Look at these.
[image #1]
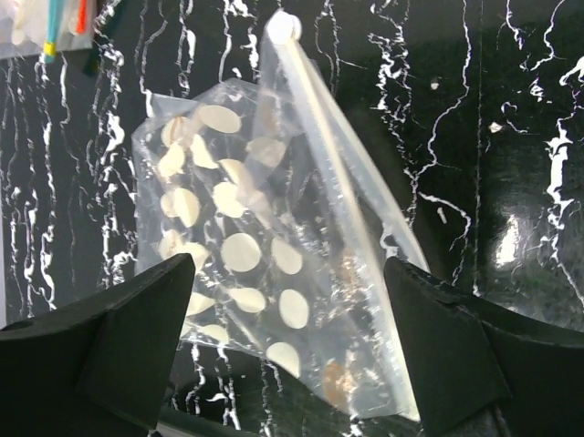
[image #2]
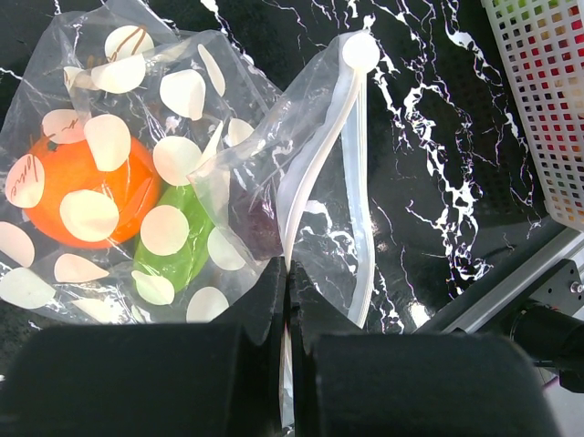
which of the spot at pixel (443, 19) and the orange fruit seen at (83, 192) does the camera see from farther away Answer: The spot at pixel (443, 19).
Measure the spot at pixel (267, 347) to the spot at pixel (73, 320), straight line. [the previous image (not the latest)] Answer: Roughly 20.4 cm.
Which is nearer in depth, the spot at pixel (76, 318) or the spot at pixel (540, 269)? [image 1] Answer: The spot at pixel (76, 318).
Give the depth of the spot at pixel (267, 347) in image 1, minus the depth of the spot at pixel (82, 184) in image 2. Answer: 4.9 cm.
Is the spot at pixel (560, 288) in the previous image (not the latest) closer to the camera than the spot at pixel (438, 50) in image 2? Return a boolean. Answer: True
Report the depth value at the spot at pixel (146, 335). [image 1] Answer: Roughly 10.4 cm.
